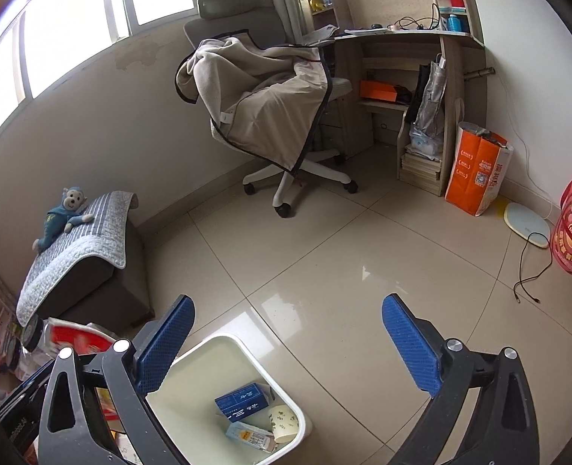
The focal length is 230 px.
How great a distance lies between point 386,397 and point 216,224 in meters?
0.976

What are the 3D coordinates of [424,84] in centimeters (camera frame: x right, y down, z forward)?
(51.6, -55.6, 62.0)

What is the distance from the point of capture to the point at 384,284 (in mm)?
643

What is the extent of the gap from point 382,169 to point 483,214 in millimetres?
586

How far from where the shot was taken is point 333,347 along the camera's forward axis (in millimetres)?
541

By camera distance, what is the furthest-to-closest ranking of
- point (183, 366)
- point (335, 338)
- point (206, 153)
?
point (206, 153) > point (335, 338) > point (183, 366)

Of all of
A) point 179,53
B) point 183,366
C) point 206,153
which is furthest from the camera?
point 206,153

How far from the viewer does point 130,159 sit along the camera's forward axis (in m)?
0.937

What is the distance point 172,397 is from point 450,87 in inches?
46.51

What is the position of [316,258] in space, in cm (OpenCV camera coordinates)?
(10.5, 8.9, 78.2)

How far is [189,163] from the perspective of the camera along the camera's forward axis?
1.144 m

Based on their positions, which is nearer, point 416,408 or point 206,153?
point 416,408

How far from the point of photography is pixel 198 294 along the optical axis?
2.536 feet

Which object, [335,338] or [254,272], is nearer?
[335,338]

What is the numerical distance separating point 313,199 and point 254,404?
2.793ft

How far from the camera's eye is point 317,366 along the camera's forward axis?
1.683 ft

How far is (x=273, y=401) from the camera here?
16.33 inches

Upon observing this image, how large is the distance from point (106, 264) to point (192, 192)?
77.0cm

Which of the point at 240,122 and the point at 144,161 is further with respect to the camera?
the point at 144,161

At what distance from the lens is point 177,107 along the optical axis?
3.168 ft

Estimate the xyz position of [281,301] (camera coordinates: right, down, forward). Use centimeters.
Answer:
(-1.5, 20.9, 68.7)

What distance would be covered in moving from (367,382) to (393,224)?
577 mm

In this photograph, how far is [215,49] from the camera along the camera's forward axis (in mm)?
606
